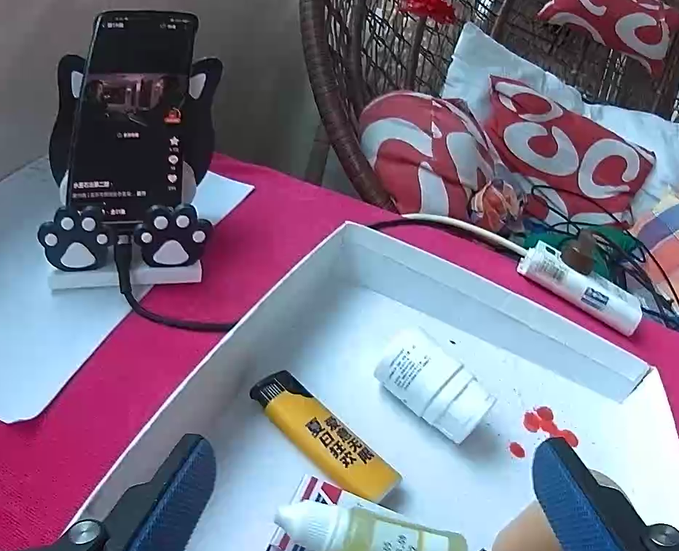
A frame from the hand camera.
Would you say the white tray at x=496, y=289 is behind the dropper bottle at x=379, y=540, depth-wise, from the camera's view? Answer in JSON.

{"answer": true}

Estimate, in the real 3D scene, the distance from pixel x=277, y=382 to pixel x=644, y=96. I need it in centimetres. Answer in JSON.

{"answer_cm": 106.5}

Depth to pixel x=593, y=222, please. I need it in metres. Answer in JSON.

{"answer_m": 0.718}

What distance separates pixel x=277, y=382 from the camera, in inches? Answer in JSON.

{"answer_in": 8.1}

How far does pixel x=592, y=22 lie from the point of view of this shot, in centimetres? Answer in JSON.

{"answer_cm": 72.1}

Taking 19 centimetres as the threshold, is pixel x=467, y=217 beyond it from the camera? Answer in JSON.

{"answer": true}

